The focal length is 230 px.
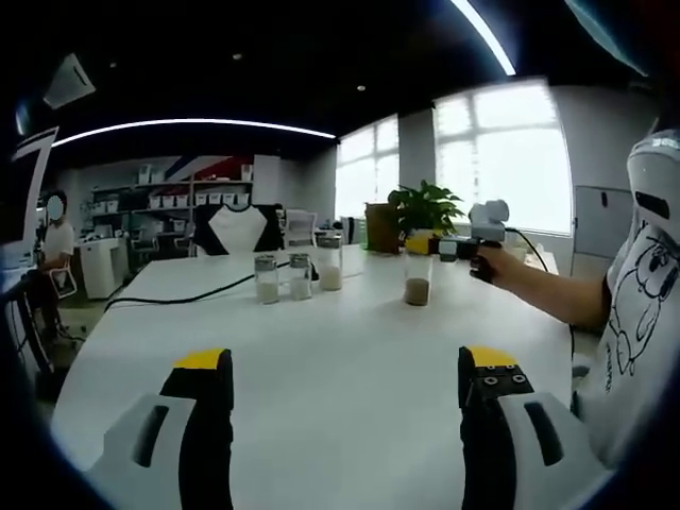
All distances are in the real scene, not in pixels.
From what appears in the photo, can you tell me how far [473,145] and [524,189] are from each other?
0.833 metres

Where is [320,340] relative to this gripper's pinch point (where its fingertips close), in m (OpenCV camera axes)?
(-0.034, 0.072, 0.169)

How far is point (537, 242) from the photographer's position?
168.0 centimetres

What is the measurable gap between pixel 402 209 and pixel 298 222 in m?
2.240

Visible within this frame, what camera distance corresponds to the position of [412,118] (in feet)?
9.087

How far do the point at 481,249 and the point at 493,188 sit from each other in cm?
235.1

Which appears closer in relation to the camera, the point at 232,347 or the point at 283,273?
the point at 232,347

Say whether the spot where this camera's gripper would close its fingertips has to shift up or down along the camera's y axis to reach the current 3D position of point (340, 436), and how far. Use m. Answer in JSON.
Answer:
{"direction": "down", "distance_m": 0.096}

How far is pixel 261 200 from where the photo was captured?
16.032 ft

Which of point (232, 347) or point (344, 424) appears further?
point (232, 347)

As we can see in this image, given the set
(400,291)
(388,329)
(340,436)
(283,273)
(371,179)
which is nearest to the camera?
(340,436)

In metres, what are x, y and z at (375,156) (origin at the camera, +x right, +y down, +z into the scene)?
(0.490, -1.638, 3.566)

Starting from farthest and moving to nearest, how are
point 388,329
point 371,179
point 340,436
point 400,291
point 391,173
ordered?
1. point 371,179
2. point 391,173
3. point 400,291
4. point 388,329
5. point 340,436

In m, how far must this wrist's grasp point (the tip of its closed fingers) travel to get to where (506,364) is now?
0.092

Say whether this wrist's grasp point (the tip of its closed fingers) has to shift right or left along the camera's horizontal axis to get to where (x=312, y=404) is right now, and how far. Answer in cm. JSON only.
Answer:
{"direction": "left", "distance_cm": 2.9}

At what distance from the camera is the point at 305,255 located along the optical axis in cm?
46.0

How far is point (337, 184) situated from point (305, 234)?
178.5 cm

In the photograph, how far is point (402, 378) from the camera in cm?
21.0

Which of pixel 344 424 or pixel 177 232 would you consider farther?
pixel 177 232

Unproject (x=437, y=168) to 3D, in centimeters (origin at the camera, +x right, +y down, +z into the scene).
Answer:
(117.2, -109.2, 259.6)

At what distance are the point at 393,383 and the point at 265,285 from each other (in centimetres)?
30.4

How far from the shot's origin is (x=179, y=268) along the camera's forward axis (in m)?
0.663

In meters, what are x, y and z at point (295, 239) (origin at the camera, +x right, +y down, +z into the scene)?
(-0.711, -0.179, 3.059)

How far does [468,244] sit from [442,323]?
0.460ft

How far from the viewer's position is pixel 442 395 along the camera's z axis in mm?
174

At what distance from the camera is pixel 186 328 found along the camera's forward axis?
27.3 cm

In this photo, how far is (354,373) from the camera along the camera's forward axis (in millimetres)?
223
